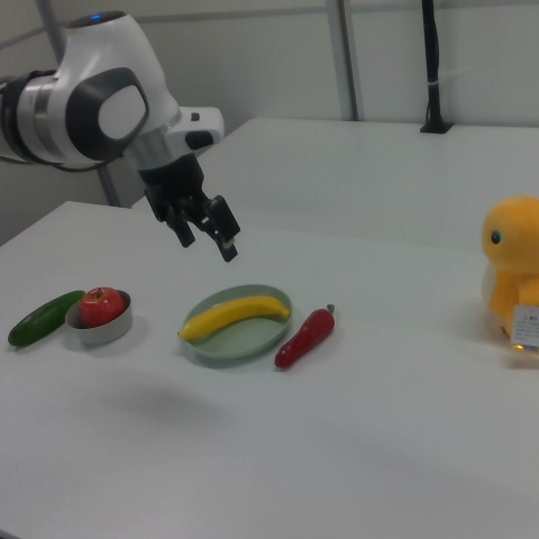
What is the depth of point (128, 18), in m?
0.763
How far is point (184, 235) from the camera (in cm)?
99.5
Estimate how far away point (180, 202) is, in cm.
91.3
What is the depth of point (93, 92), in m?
0.711
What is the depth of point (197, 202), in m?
0.892
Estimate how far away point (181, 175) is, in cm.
86.5
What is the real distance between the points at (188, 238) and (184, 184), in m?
0.146
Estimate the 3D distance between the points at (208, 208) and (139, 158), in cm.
10.3
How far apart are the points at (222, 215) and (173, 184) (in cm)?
7.4
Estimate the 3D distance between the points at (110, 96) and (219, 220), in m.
0.223
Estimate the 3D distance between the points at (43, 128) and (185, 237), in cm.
30.9
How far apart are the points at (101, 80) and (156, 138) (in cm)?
10.8
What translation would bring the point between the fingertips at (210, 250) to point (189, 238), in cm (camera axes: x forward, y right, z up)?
2.1, -3.5, 1.9
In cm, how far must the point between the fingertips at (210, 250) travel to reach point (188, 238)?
4.5
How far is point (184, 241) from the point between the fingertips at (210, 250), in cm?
4.6
